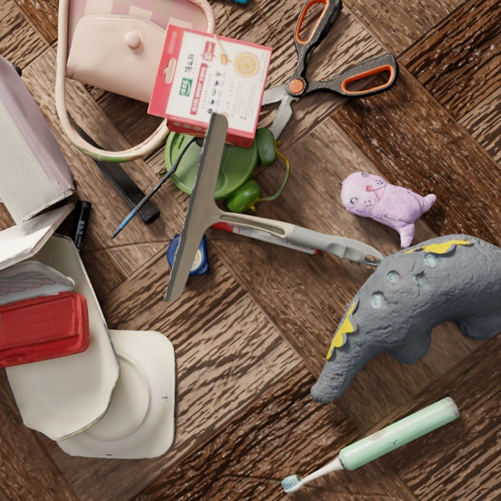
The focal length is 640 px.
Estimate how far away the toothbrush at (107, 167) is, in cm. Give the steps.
Opposite edges: (67, 117), (155, 220)
Physical span across the view ≈ 18.1 cm
Span in the image = √((155 - 67)² + (220 - 117)²) = 135 px
Depth = focal length · physical span / span in the image = 640 · 18.1 / 135 = 85.8 cm
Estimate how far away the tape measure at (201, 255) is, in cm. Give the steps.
Opposite edges: (166, 254), (208, 254)
Physical span across the view ≈ 5.4 cm
Span in the image = 208 - 166 = 42 px
Depth = focal length · physical span / span in the image = 640 · 5.4 / 42 = 82.3 cm
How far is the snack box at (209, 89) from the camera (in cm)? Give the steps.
Opposite edges: (156, 71), (263, 96)
Physical span across the view ≈ 12.8 cm
Span in the image = √((263 - 156)² + (96 - 71)²) = 110 px
Depth = focal length · physical span / span in the image = 640 · 12.8 / 110 = 74.5 cm
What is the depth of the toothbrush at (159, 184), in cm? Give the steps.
Opposite edges: (203, 138), (109, 237)
Physical span across the view ≈ 16.7 cm
Span in the image = √((203 - 109)² + (237 - 138)²) = 137 px
Depth = focal length · physical span / span in the image = 640 · 16.7 / 137 = 78.0 cm
